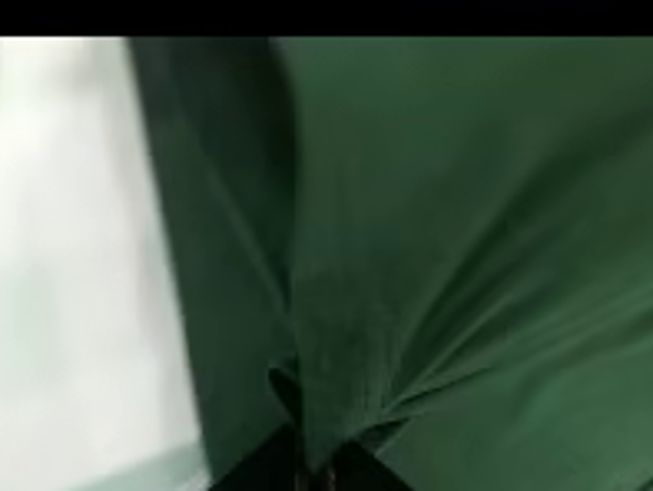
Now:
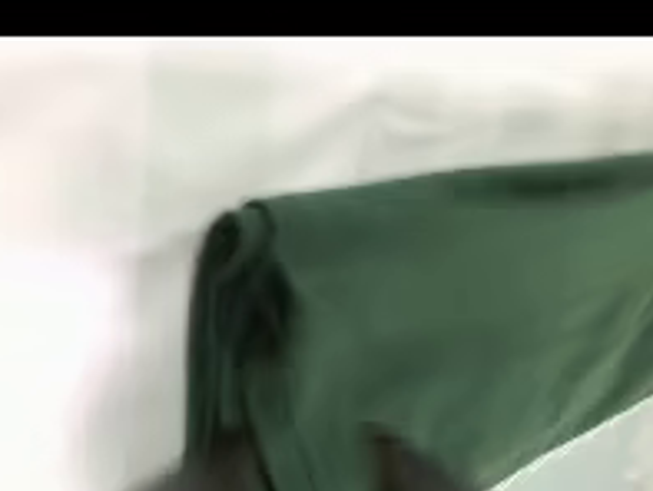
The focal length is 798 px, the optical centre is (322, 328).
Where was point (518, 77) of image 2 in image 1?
out of view
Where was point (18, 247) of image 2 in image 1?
[86, 88]
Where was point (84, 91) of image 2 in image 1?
out of view
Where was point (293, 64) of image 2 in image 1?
out of view
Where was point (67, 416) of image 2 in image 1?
[155, 236]
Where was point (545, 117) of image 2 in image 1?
out of view
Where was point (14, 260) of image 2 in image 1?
[85, 100]
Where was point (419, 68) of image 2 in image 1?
out of view
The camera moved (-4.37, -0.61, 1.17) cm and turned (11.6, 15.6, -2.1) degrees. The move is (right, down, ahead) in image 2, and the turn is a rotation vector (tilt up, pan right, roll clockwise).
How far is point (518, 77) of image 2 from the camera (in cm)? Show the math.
Match in image 1: out of view, so can't triangulate
Depth ≈ 30.0 cm
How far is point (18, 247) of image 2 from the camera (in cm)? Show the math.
Match in image 1: (86, 88)
Lens distortion: small
With the camera's turn undone = (86, 88) rotated by (-11.6, -15.6, 2.1) degrees = (-154, 225)
Shift in x = -154 - 18 = -172 px
Pixels from centre = -154 - 322 = -476 px
Depth = (focal length * move right - pixels from centre * move ahead) / shift = (798 * (-4.37) - (-476) * 1.17) / (-172) = (-3487.26 - (-556.92)) / (-172) = -2930.34 / (-172) = 17.0 cm
